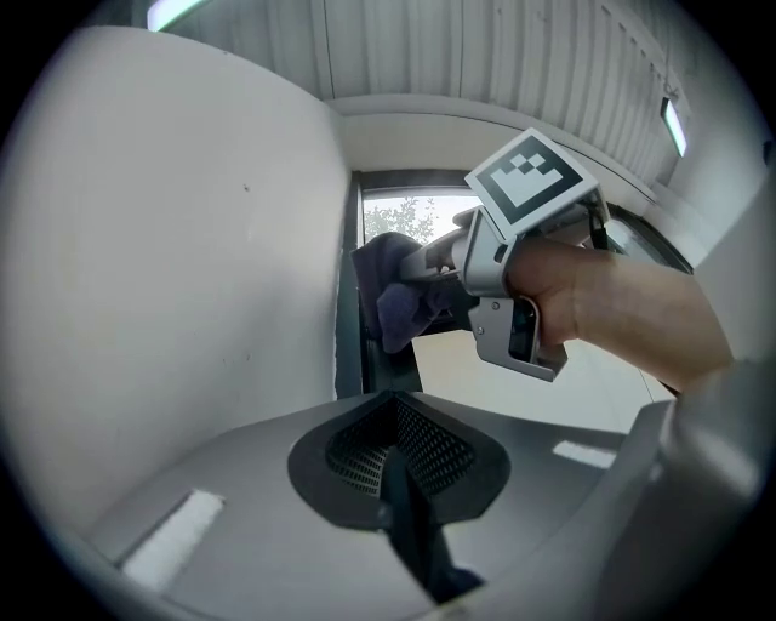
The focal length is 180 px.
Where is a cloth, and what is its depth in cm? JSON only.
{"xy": [397, 309], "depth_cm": 18.2}
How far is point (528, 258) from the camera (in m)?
0.094
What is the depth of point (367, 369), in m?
0.213
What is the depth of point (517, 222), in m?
0.085
